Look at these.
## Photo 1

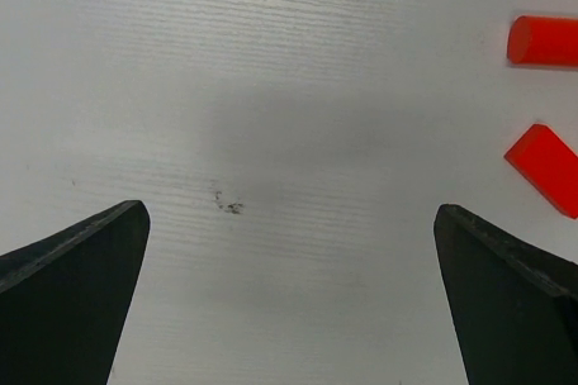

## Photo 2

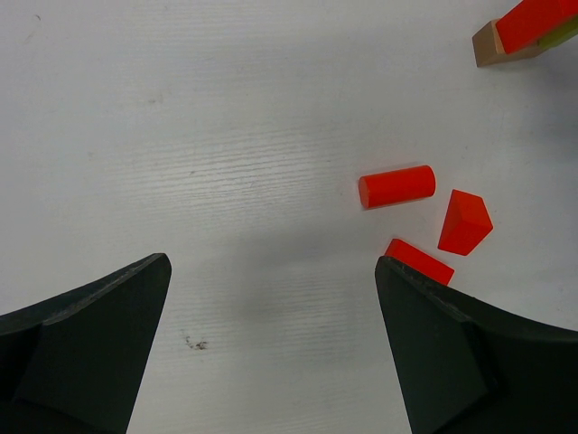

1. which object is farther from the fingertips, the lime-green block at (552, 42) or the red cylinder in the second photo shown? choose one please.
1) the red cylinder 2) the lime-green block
2) the lime-green block
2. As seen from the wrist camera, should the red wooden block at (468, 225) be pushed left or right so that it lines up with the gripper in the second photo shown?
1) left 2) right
1) left
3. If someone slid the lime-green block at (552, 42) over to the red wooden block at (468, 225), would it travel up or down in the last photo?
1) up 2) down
2) down
